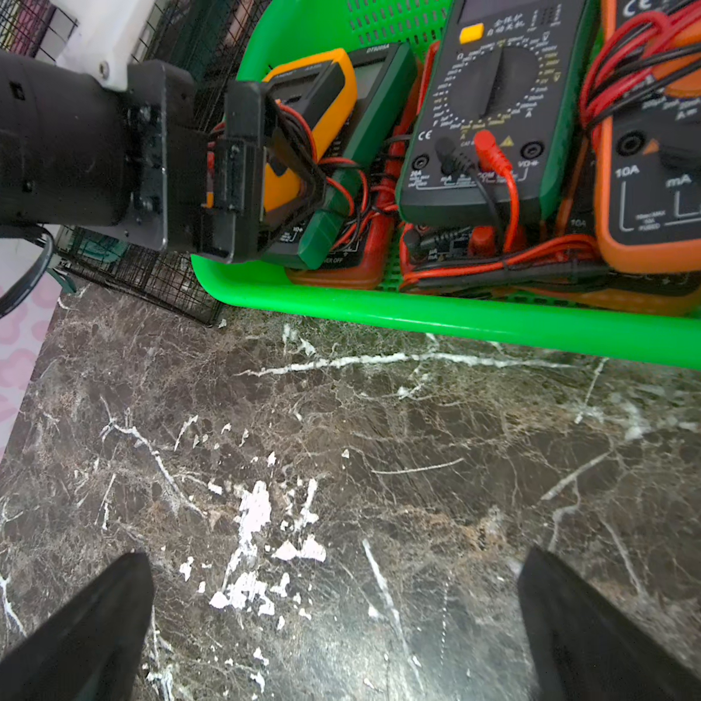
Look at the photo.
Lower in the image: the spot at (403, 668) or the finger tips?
In the image, the spot at (403, 668) appears lower than the finger tips.
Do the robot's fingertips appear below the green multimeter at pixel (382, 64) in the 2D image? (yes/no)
Yes.
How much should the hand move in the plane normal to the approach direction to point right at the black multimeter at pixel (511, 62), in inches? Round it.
To line the gripper up with the black multimeter at pixel (511, 62) in its own frame, it should move 4in to the right and 5in up.
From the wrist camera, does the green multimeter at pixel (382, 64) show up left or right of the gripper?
The answer is right.
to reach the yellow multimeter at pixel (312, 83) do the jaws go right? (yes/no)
no
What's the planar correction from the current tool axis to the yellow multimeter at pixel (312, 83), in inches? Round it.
To line the gripper up with the yellow multimeter at pixel (312, 83) in its own frame, it should move 1in to the left and 5in up.
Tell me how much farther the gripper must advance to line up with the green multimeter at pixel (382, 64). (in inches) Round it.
11in along the approach axis.
